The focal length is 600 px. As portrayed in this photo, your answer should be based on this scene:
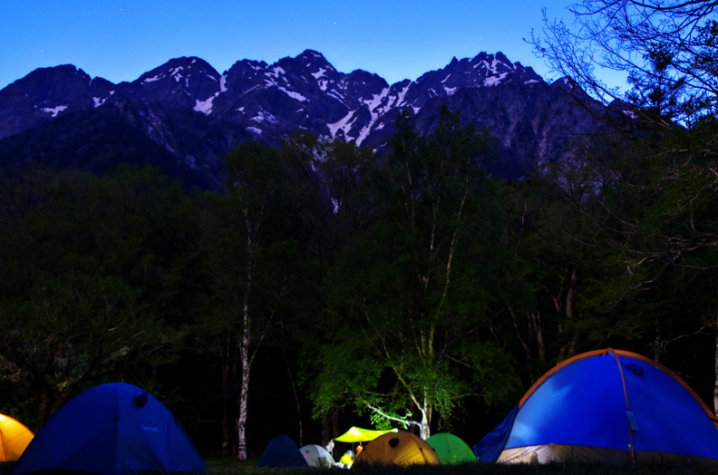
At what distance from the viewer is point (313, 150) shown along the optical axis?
30094 mm

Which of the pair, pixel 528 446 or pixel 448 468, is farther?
pixel 528 446

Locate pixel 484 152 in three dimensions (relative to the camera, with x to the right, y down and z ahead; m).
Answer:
(4.81, -3.24, 22.74)

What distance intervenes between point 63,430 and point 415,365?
12293 mm

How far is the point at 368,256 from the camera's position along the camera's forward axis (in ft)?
70.8

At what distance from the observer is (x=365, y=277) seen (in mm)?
21309

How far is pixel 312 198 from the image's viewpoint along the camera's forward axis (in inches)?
1134

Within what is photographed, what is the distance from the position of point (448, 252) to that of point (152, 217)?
65.2 ft

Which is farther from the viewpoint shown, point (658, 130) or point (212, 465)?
point (212, 465)

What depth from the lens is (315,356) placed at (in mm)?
26947

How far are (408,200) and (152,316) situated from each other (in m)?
11.4

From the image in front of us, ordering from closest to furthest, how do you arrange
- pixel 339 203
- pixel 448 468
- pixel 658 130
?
pixel 448 468
pixel 658 130
pixel 339 203

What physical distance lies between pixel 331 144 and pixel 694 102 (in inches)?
912

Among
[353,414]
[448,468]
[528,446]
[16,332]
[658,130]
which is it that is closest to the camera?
[448,468]

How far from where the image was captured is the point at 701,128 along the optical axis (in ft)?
25.6

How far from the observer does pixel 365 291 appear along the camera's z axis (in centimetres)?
2117

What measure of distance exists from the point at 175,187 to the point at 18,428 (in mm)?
23354

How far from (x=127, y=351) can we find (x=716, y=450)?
18.2 metres

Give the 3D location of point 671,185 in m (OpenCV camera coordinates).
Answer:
(4.61, -0.77, 8.70)

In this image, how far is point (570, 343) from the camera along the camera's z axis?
2524cm

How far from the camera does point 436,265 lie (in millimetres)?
21435

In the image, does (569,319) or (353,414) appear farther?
(353,414)

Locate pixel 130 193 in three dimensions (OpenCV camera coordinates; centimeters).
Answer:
(-1342, -260, 3557)
